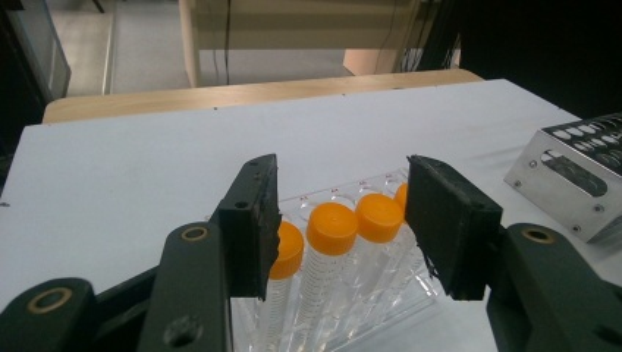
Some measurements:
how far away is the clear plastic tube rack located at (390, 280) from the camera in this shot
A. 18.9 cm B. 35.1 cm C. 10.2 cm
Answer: A
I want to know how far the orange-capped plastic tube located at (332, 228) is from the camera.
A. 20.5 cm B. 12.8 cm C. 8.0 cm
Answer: B
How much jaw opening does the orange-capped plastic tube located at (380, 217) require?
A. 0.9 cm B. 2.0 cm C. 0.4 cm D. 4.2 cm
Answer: B
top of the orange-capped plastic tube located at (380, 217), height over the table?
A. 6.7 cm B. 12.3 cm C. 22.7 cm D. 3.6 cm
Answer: B
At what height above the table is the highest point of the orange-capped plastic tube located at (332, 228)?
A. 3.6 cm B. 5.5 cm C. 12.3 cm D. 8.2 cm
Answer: C
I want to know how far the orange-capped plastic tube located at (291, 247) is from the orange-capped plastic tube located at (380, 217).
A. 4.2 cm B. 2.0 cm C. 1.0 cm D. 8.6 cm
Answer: A
